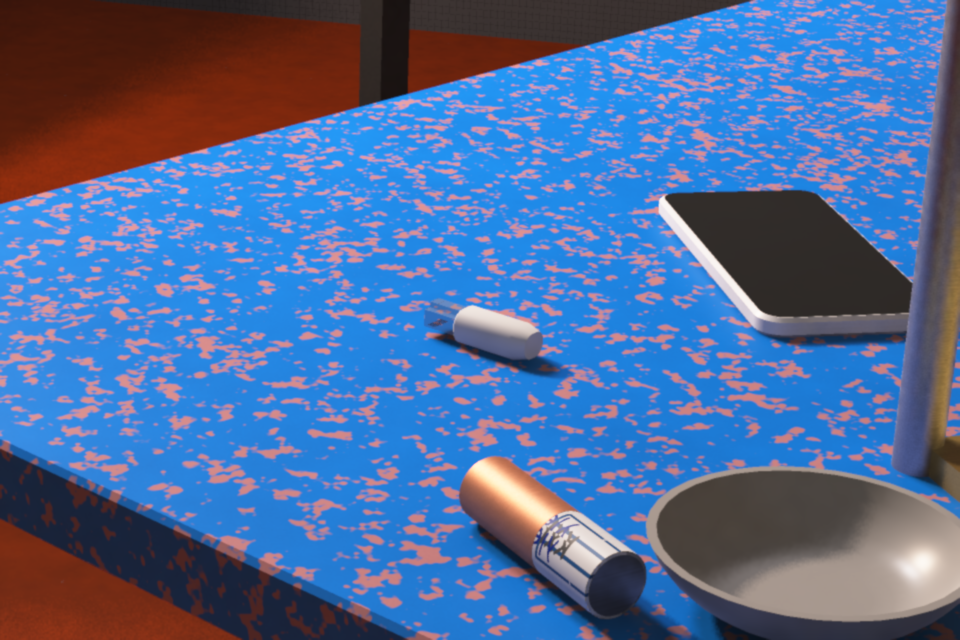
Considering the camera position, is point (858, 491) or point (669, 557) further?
point (858, 491)

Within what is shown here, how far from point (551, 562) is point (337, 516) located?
0.080 meters

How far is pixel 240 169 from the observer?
38.53 inches

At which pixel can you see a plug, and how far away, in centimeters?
(485, 329), 77.8 centimeters

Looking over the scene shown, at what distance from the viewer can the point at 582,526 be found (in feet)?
2.002

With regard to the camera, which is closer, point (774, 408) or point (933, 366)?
point (933, 366)

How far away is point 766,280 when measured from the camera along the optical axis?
844mm

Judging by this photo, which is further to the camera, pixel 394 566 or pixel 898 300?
pixel 898 300

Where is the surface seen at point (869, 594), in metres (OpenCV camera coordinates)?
(0.112, 0.079, 0.615)

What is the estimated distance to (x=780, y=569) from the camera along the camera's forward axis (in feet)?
2.057

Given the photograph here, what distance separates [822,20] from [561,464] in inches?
26.42

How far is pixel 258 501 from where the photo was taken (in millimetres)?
664

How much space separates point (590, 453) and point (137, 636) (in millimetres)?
1361

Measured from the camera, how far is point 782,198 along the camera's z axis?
3.094 feet

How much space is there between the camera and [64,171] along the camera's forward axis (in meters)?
3.299

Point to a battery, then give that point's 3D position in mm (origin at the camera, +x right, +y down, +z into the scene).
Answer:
(553, 537), at (21, 62, 611)

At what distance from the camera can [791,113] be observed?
3.621 ft

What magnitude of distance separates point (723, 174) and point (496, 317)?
0.253m

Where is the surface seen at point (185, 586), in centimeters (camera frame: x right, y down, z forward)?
(-9.0, 8.1, 65.2)
